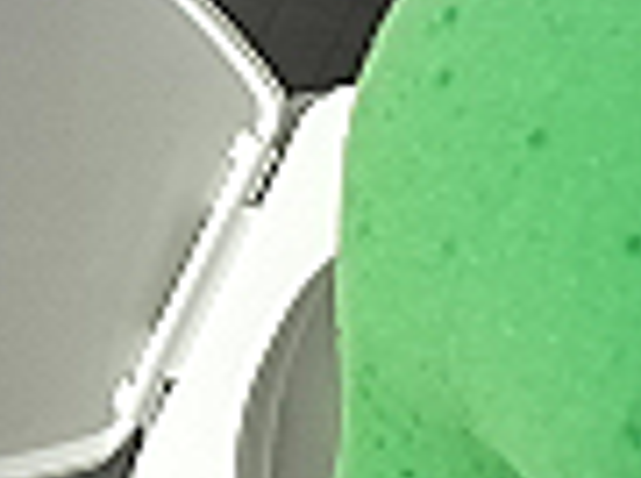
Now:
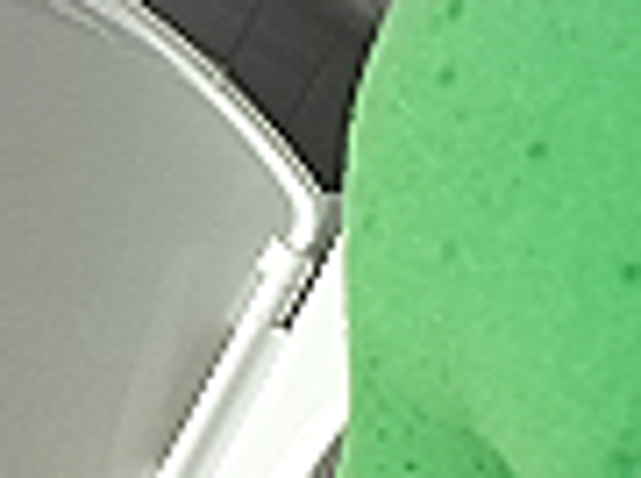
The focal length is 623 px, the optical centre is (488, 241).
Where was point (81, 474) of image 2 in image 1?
[88, 332]
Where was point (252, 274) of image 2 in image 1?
[224, 161]
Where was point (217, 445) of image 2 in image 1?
[202, 307]
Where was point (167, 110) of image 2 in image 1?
[142, 13]
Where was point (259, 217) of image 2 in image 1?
[228, 113]
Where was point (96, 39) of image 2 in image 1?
out of view
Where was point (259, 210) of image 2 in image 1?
[227, 107]
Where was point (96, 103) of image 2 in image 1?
[81, 6]
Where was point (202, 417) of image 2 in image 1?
[188, 283]
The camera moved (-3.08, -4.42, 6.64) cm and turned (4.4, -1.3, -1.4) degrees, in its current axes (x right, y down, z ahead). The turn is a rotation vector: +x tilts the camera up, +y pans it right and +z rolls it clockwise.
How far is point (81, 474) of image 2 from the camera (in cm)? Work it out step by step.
Same point in image 1: (88, 332)
Lens distortion: small
With the camera's turn undone = (88, 332) rotated by (-4.4, 1.3, 1.4) degrees = (100, 370)
Disparity in y = 370 - 474 = -104 px
Pixels from centre = 370 - 241 = 129 px
Depth = (focal length * move down - pixels from centre * move ahead) / disparity = (623 * (-4.42) - 129 * 6.64) / (-104) = (-2753.66 - 856.56) / (-104) = -3610.22 / (-104) = 34.7 cm
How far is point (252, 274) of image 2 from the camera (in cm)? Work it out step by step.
Same point in image 1: (224, 161)
Lens distortion: small
With the camera's turn undone = (224, 161) rotated by (-4.4, 1.3, 1.4) degrees = (244, 204)
Disparity in y = 204 - 274 = -70 px
Pixels from centre = 204 - 241 = -37 px
Depth = (focal length * move down - pixels from centre * move ahead) / disparity = (623 * (-4.42) - (-37) * 6.64) / (-70) = (-2753.66 - (-245.68)) / (-70) = -2507.98 / (-70) = 35.8 cm
